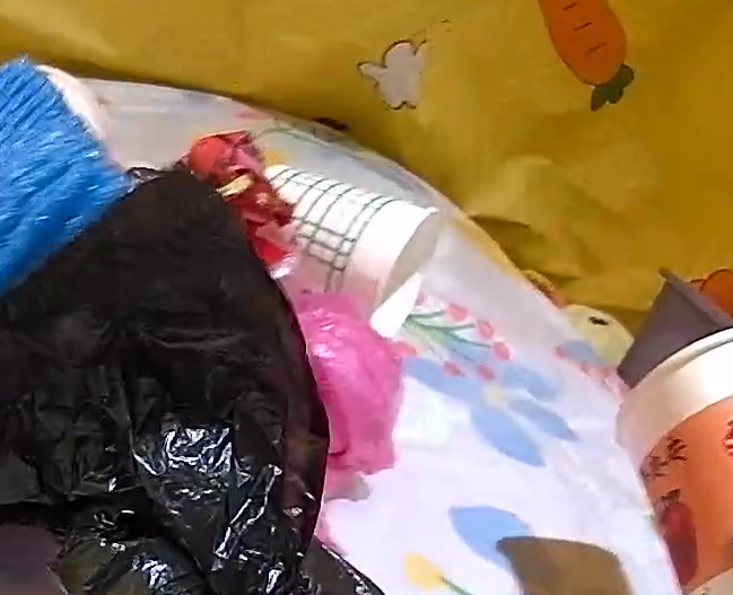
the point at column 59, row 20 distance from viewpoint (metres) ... 0.410
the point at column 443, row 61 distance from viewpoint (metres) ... 0.536
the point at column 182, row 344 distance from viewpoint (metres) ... 0.116
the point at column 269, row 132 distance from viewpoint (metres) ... 0.467
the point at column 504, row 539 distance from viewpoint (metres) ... 0.239
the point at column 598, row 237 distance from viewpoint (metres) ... 0.758
